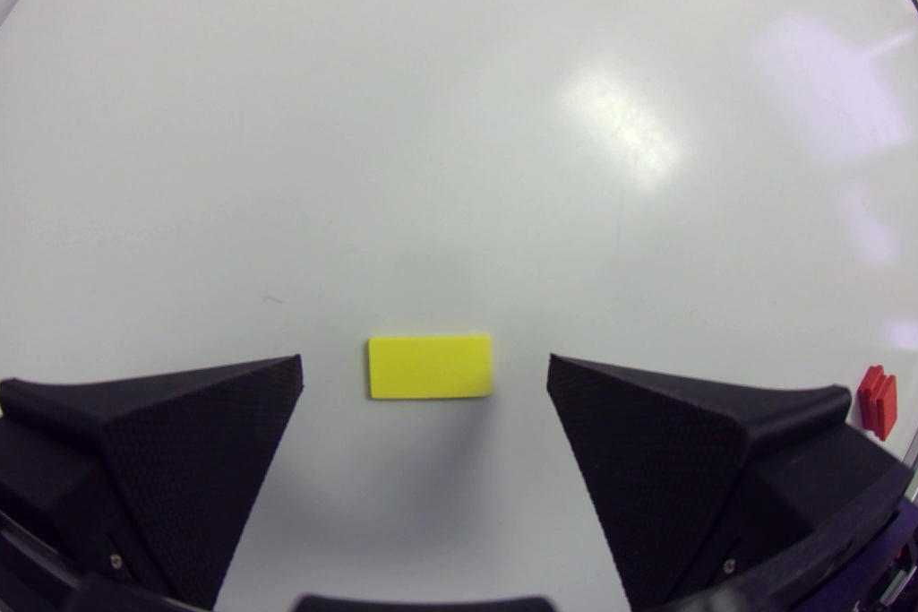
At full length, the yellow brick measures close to 4.3 cm.
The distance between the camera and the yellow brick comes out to 13.6 cm.
